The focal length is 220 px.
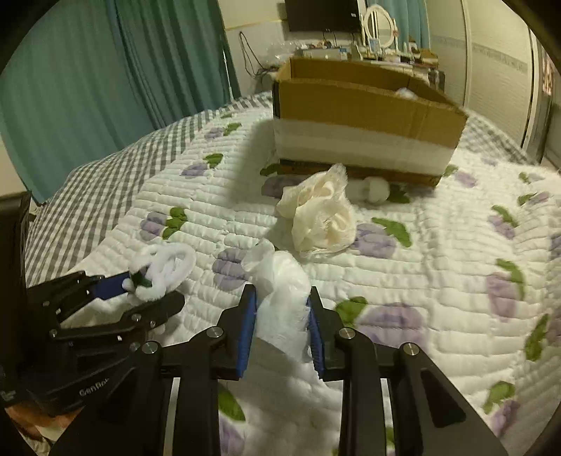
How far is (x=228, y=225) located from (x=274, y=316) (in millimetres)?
134

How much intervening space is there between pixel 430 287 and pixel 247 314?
13.2 centimetres

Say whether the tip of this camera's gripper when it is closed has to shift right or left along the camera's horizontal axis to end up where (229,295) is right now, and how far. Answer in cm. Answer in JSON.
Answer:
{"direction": "left", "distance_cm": 4.3}

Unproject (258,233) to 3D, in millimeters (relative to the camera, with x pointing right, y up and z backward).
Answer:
(-21, 2, -202)

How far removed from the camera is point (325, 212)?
0.150 m

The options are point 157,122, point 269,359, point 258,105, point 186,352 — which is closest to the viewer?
point 186,352

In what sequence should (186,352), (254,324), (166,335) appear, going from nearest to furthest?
(186,352), (254,324), (166,335)

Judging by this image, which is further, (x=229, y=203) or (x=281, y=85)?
(x=229, y=203)

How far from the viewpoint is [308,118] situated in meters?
0.179

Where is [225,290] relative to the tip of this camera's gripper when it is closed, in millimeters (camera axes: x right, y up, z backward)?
(-47, -9, -44)

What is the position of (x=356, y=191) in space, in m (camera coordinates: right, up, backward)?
(0.080, 0.046, -0.216)

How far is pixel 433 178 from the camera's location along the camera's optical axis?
0.211 m

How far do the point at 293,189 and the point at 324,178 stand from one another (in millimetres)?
27

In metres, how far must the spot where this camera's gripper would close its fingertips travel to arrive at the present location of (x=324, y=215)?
0.062

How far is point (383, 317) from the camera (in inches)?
4.88

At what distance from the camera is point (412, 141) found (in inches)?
6.96

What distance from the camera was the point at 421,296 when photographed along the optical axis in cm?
12.6

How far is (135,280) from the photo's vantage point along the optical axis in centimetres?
13.3

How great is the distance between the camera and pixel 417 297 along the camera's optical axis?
127mm

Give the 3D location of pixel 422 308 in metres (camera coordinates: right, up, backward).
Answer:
(0.099, -0.051, -0.120)

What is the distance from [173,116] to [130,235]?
2051 millimetres

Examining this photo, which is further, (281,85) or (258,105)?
(258,105)

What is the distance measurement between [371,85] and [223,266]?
1.154ft

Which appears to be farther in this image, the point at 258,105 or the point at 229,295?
the point at 258,105

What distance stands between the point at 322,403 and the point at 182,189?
273mm

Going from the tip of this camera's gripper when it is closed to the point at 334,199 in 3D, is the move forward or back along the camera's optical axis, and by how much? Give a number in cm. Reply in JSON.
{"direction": "forward", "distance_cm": 2.3}

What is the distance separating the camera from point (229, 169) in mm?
266
